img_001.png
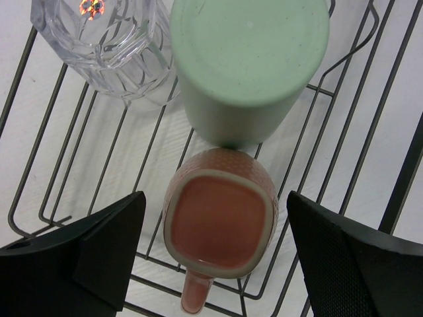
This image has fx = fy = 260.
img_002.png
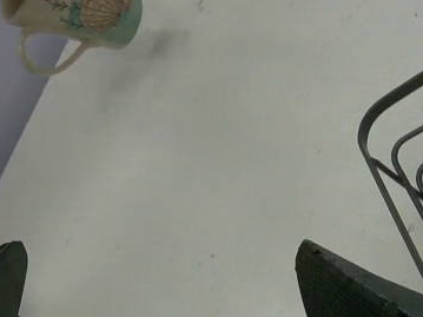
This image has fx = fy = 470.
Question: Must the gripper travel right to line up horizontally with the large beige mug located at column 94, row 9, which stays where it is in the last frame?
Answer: no

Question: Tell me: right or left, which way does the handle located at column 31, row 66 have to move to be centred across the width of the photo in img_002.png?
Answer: right

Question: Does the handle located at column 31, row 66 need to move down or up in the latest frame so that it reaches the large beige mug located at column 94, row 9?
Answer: up

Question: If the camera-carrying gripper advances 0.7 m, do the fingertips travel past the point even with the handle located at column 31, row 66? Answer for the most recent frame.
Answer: yes

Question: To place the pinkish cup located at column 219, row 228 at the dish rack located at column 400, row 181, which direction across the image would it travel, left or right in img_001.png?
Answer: right

